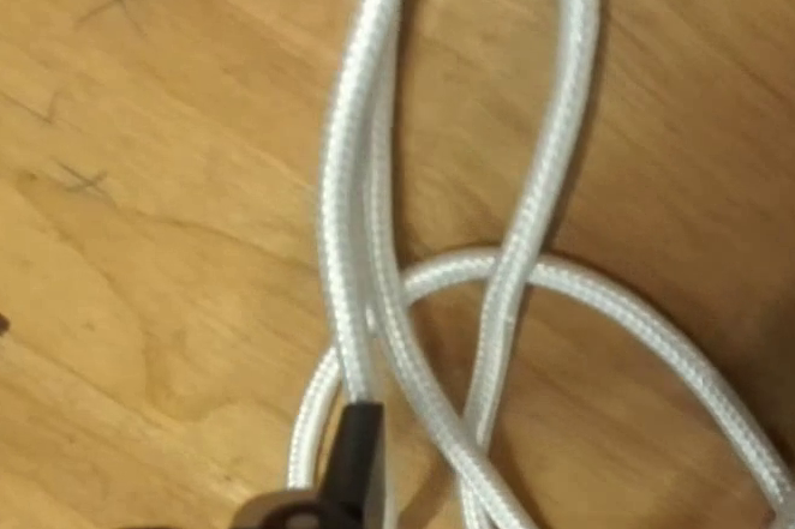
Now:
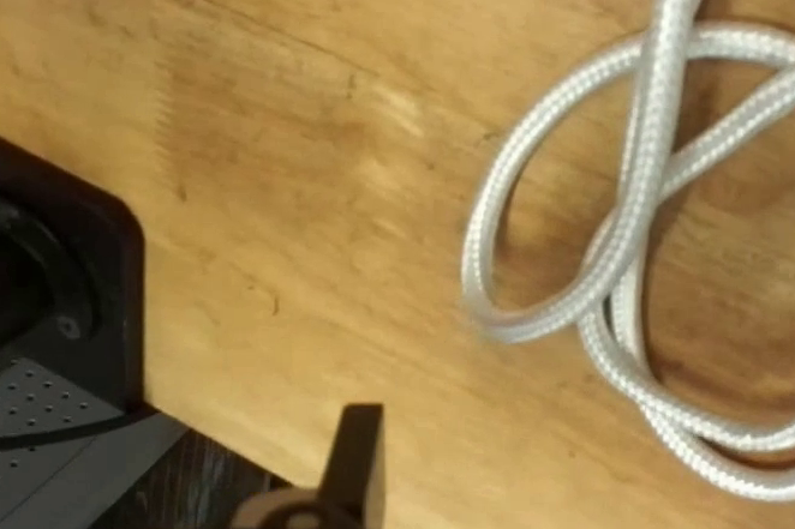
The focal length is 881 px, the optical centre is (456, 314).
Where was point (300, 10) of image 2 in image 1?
out of view
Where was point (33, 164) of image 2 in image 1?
out of view
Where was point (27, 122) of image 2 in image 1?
out of view
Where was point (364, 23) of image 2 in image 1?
out of view
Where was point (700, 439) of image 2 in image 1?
out of view
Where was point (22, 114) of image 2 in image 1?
out of view
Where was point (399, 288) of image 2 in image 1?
out of view
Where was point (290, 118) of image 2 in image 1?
out of view
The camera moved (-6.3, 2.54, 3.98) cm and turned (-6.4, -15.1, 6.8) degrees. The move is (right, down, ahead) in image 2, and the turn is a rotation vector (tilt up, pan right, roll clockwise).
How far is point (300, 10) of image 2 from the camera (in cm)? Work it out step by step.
In image 1: out of view, so can't triangulate
Depth ≈ 19.4 cm
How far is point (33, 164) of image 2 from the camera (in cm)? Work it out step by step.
In image 1: out of view, so can't triangulate
Depth ≈ 25.7 cm
